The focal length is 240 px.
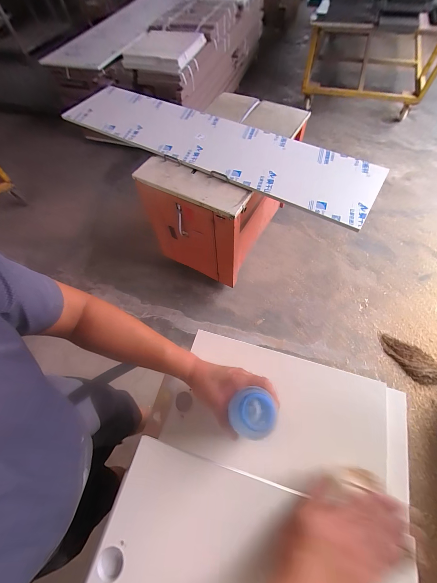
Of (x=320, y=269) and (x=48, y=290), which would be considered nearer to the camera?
(x=48, y=290)

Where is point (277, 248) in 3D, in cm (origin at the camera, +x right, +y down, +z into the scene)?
(48.4, -34.7, 192.3)

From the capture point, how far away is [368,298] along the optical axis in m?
1.725

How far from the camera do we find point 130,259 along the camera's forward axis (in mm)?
2151

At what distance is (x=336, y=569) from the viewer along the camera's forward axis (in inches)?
11.06

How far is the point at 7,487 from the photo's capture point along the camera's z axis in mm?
232

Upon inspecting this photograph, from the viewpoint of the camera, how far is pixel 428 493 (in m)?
1.241

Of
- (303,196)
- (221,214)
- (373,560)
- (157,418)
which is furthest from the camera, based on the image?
(303,196)

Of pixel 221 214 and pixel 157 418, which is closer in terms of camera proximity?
pixel 157 418

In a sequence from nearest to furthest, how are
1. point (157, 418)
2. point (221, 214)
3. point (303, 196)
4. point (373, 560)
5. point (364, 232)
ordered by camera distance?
point (373, 560), point (157, 418), point (221, 214), point (303, 196), point (364, 232)

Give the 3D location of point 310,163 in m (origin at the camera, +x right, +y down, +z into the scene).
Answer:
(0.463, -0.640, 1.183)

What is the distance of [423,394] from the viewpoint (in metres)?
1.434

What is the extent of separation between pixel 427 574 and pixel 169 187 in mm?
2205

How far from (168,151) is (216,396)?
129.0cm

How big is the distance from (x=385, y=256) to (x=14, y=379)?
2.309m

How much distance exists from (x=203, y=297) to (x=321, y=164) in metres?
1.089

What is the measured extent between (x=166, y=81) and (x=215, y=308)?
77.70 inches

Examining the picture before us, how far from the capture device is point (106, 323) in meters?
0.419

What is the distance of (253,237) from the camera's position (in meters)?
1.738

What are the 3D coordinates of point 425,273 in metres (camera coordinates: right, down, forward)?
(1.624, -0.143, 1.845)

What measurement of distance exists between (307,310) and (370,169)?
3.006 ft

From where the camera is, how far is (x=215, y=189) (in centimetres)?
110.1

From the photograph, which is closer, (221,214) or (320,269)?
(221,214)
